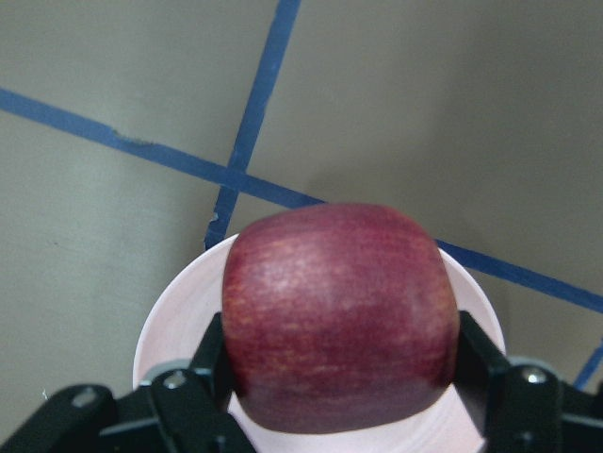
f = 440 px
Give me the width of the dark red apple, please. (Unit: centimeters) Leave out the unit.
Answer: 7.1
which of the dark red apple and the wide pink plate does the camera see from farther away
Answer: wide pink plate
